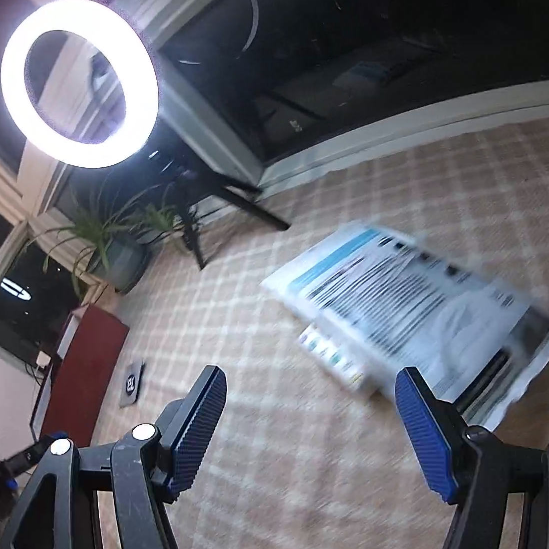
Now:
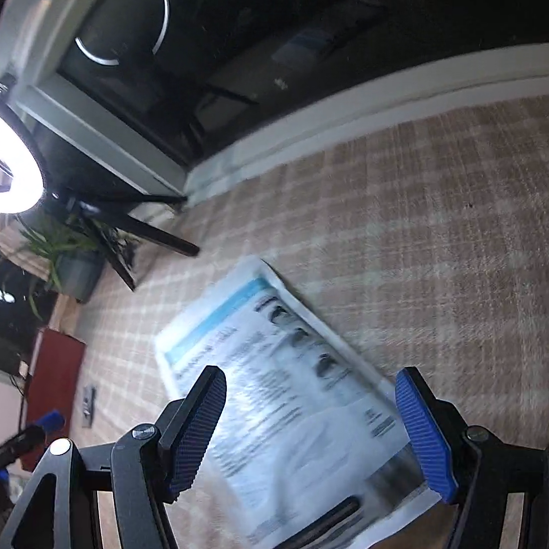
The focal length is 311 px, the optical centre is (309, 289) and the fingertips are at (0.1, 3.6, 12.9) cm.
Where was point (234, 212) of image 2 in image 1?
[324, 194]
